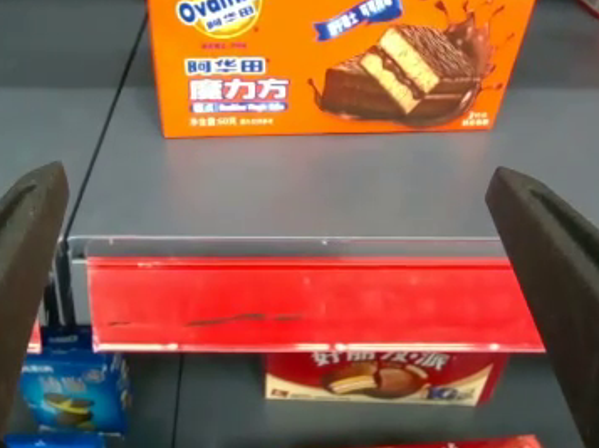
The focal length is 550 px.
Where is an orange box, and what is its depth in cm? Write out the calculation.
Pixel: (339, 17)
Edges: (152, 25), (528, 21)
Apparent span = sqrt((528 - 152)^2 + (25 - 21)^2) = 376 px
Physical span ≈ 17.4 cm
Depth = focal length * physical span / apparent span = 550 * 17.4 / 376 = 25.5 cm
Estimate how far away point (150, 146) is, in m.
0.282
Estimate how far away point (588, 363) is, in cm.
8.7
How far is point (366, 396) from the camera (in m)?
0.615
